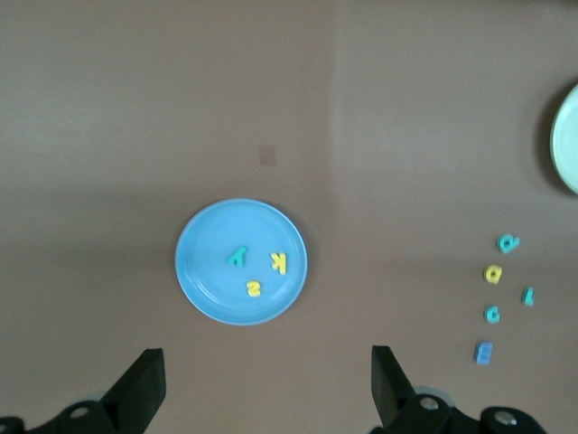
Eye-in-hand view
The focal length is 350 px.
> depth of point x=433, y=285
roughly 0.582 meters
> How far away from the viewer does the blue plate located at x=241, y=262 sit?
roughly 0.548 meters
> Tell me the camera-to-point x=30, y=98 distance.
roughly 0.498 meters
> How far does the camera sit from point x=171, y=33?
roughly 0.493 meters
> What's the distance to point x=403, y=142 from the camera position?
roughly 0.538 meters
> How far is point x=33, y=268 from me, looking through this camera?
roughly 0.541 meters
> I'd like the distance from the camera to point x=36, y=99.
roughly 0.499 meters
